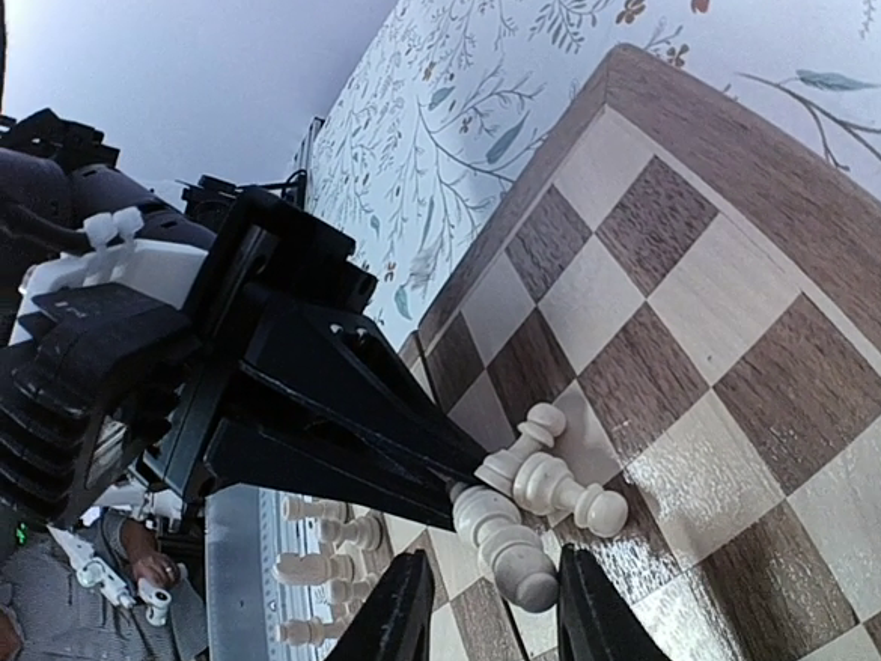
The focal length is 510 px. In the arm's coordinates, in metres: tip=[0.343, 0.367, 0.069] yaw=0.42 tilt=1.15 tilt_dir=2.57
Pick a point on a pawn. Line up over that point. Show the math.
Pawn: at (547, 487)
Where the gripper would land: (501, 570)
Offset right in the image ≈ -0.009 m, after correcting for the viewing angle (in raw pixels, the point is right of the landing spot)
Offset up in the image ≈ 0.018 m
Image right, in the arm's axes = (cos(yaw), sin(yaw)) = (cos(0.42), sin(0.42)) = (0.913, 0.408)
Image up, in the arm's axes = (-sin(yaw), cos(yaw)) = (-0.408, 0.913)
Move = offset right · image right + offset up · image up = -0.009 · (0.913, 0.408) + 0.018 · (-0.408, 0.913) = (-0.016, 0.013) m
Target = tip + move = (0.343, 0.367) + (-0.016, 0.013) = (0.327, 0.380) m
Length of the move = √((-0.016)² + 0.013²) = 0.021 m
Already lined up (within 0.02 m)? 0.021 ≥ 0.02, so no
